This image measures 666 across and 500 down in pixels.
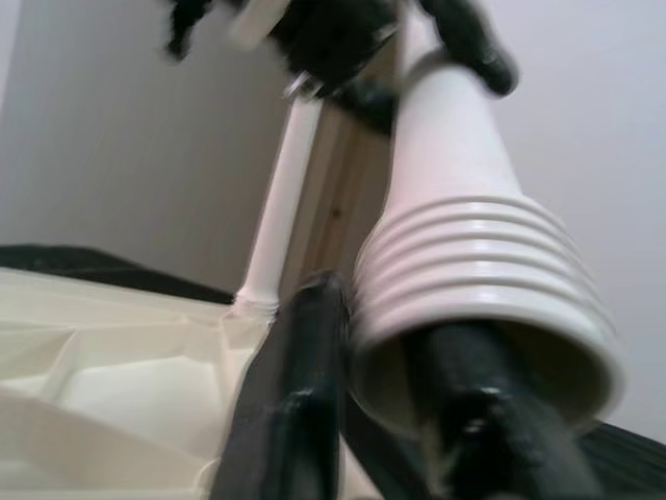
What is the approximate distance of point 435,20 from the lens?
0.567ft

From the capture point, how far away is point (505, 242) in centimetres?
6.4

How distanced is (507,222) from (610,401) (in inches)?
1.31

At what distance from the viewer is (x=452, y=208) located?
0.069 meters

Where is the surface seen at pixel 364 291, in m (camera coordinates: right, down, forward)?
(0.005, 0.008, 0.073)

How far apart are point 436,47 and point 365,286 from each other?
0.464 ft

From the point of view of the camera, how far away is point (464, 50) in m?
0.170

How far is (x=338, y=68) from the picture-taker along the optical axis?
0.159 m

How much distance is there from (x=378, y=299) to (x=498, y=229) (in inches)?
0.85

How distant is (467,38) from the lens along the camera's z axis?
0.169 metres

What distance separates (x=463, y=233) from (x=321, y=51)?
0.387 ft

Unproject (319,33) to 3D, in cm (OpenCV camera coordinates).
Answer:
(-0.5, -7.7, 15.3)

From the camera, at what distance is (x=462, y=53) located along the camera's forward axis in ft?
0.561

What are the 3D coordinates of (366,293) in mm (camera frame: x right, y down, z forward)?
(6, 8, 73)

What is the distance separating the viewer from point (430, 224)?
0.070 m

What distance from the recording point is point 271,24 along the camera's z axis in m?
0.152
